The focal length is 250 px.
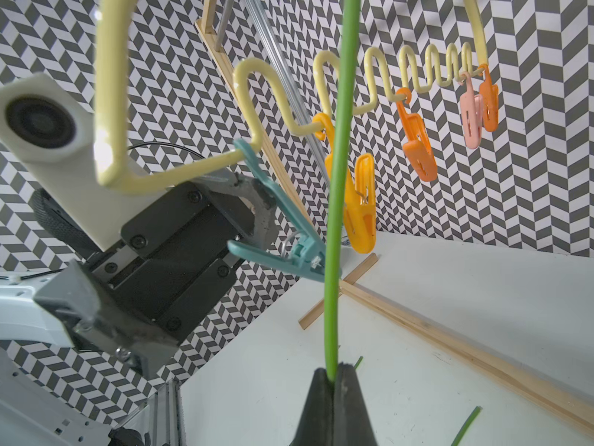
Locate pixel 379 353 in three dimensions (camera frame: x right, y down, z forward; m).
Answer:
(0.150, 0.219, 0.428)

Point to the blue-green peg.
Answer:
(304,253)

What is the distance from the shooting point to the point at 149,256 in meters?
0.156

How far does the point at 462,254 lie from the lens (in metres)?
0.530

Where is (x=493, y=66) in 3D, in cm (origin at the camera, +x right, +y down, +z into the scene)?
(30.4, -22.6, 36.9)

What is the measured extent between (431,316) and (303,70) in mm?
657

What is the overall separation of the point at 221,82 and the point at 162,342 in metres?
0.736

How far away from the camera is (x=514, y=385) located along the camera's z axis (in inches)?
10.81

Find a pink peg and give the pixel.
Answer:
[472, 124]

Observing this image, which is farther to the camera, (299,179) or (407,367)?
(299,179)

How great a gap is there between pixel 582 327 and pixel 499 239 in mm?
213

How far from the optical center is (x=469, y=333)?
0.379 metres

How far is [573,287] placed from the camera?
13.86 inches

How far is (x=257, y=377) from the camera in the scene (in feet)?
1.770

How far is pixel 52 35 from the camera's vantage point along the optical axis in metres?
0.573

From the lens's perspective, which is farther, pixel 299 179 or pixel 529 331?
pixel 299 179

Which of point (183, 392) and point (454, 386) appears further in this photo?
point (183, 392)

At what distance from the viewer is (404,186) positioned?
629mm

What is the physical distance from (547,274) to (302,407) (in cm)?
47.9
